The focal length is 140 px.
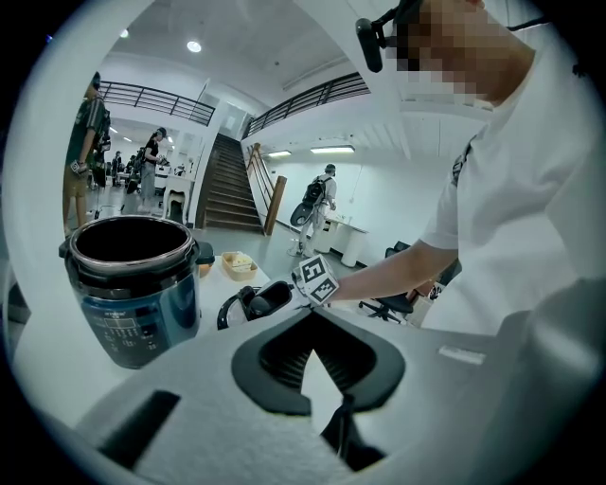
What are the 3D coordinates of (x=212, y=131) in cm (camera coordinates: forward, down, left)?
(172.3, -176.6, 151.3)

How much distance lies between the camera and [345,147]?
2.54 meters

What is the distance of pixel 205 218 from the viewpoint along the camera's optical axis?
225.2 cm

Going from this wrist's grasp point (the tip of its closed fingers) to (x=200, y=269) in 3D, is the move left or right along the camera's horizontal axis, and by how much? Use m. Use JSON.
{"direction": "left", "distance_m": 0.369}

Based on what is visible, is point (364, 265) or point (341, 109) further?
point (364, 265)

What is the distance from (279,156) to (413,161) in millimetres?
4427

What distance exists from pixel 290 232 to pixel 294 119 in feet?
9.29

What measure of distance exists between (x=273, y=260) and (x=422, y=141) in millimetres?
3184

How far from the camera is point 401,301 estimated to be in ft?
4.84

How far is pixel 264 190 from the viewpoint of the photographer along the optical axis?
353.8cm

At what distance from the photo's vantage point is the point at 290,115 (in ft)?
9.85

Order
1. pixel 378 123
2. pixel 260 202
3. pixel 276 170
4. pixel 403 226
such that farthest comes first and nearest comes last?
pixel 276 170 → pixel 260 202 → pixel 403 226 → pixel 378 123

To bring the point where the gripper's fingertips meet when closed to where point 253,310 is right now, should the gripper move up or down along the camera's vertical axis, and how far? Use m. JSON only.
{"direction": "down", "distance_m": 0.108}

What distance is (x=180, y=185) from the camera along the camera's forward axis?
1.77 metres

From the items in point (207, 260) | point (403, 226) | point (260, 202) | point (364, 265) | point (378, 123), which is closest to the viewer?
point (207, 260)

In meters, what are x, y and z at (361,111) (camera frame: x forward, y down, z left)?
(1.757, -2.093, -0.886)

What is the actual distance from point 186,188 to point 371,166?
3603mm

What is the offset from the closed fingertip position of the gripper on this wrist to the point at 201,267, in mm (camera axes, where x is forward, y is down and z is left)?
(313, 40, 370)

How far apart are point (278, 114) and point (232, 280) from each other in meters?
4.89

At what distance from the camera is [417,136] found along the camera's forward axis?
1708 mm

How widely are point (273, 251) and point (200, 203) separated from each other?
143.6 cm

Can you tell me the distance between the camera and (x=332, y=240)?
3061mm

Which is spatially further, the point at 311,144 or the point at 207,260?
the point at 311,144

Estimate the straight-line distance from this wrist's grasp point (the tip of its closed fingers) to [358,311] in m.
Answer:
2.08

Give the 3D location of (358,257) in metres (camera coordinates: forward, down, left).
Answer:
(2.919, 0.356, -1.102)

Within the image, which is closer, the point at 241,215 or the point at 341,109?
the point at 341,109

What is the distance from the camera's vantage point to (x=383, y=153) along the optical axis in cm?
259.9
